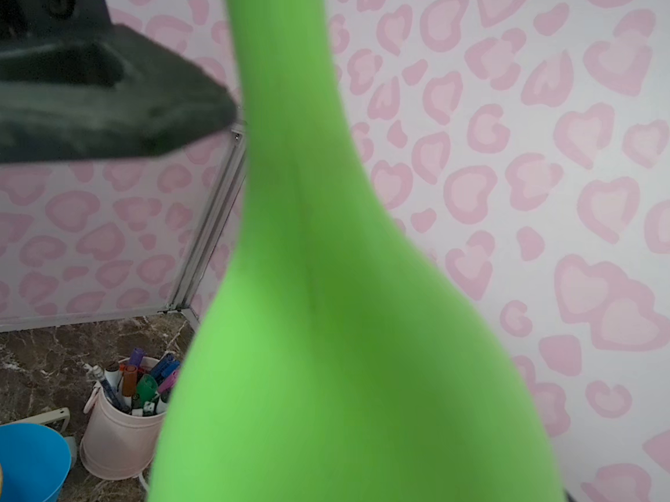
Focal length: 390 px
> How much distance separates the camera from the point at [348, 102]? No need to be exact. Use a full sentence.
Relative to the camera, the point at [348, 102] sits at a depth of 0.61 meters.
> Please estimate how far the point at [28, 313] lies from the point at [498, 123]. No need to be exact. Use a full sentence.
The Euclidean distance from the point at [28, 313] to the point at [498, 123] measures 0.79 meters.
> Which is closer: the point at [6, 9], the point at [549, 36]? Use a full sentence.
Between the point at [6, 9] and the point at [549, 36], the lens is nearest to the point at [6, 9].
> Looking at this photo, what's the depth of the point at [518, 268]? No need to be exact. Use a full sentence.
The point at [518, 268] appears at a camera distance of 0.46 meters.
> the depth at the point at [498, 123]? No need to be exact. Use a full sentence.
The scene depth at the point at [498, 123] is 0.48 meters.
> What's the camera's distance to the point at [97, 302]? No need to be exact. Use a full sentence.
The camera is separated from the point at [97, 302] by 0.76 meters.
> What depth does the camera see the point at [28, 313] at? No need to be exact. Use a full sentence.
The camera's distance to the point at [28, 313] comes out to 0.69 meters.
